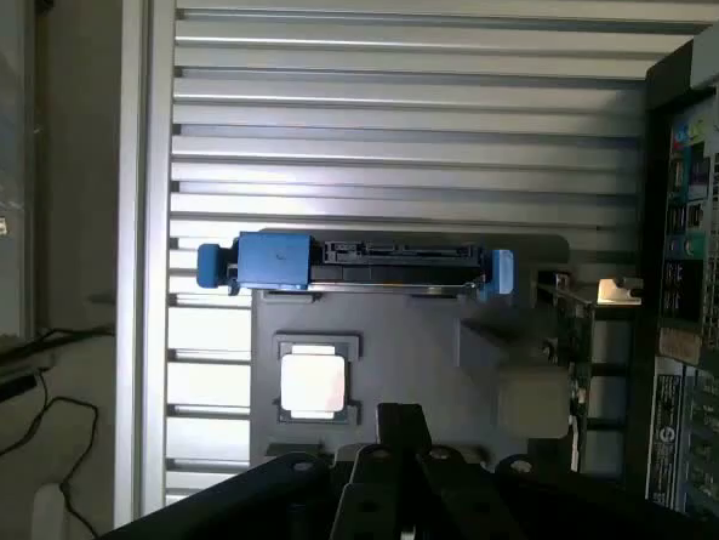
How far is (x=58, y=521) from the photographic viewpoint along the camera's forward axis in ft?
3.980

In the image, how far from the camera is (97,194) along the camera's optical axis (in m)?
1.168

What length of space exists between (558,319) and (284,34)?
10.38 inches

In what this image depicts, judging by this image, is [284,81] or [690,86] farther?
[284,81]

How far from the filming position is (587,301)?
0.215 m

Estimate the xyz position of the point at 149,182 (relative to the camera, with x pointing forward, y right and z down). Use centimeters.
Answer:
(33.9, -14.9, -6.2)

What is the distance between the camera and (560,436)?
0.189 meters

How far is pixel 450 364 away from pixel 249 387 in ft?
0.465

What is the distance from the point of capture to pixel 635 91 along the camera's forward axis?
32.5 cm

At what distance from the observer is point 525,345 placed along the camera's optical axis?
0.322 metres

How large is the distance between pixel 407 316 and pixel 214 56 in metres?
0.227

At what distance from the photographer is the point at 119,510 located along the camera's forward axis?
34.0cm

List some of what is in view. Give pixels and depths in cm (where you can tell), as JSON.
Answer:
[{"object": "tray", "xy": [461, 380]}, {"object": "processor", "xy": [312, 382], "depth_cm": 31.5}, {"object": "hard drive", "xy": [364, 263], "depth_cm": 17.9}]

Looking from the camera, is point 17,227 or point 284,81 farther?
point 17,227

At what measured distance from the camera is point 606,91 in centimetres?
32.6

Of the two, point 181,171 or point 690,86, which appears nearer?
point 690,86

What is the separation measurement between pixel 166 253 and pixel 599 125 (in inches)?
12.40

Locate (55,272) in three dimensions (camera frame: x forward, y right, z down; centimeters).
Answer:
(118.3, -75.8, 0.6)
